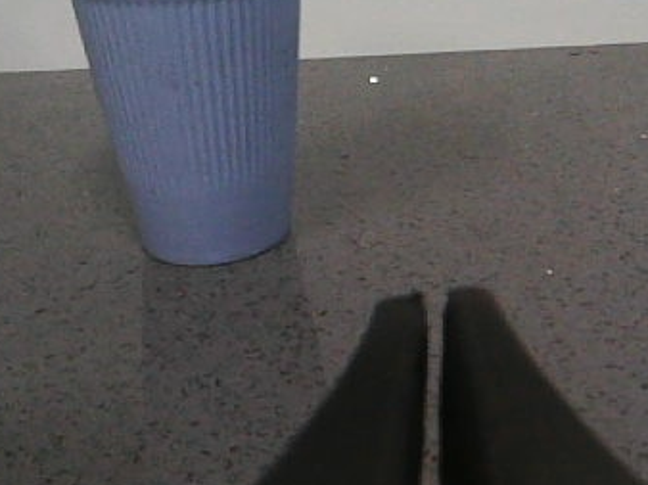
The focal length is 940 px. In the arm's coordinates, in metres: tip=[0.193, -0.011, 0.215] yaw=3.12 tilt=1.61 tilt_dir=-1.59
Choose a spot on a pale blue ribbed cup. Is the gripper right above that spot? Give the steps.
Pale blue ribbed cup: pixel (188, 22)
Spot straight below the gripper: below the picture
Error right in the picture ≈ -0.078 m
Error up in the picture ≈ 0.189 m
Picture right, in the arm's axes = (cos(yaw), sin(yaw)) = (cos(3.12), sin(3.12)) = (-1.000, 0.022)
Picture up, in the arm's axes = (-sin(yaw), cos(yaw)) = (-0.022, -1.000)
Move = error right × picture right + error up × picture up = -0.078 × (-1.000, 0.022) + 0.189 × (-0.022, -1.000) = (0.074, -0.191) m
New position = tip + move = (0.193, -0.011) + (0.074, -0.191) = (0.267, -0.202) m
Length of the move = √(0.074² + (-0.191)²) = 0.205 m
Lined up (within 0.02 m)? 0.205 ≥ 0.02, so no
